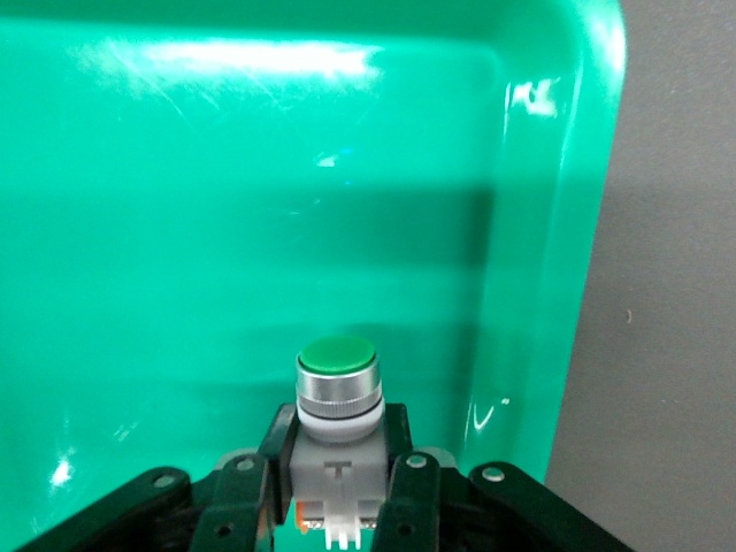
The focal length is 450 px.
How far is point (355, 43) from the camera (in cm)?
14.4
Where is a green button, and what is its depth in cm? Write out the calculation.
Pixel: (338, 355)
Edge pixels: (300, 355), (374, 355)
Size in pixels = 374 - 300 = 74 px
Actual size ≈ 2.3 cm
Distance = focal length · actual size / size in pixels = 450 · 2.3 / 74 = 14.0 cm
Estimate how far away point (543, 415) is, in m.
0.16
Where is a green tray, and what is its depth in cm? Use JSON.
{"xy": [242, 181], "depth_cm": 15.7}
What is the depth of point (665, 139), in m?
0.16
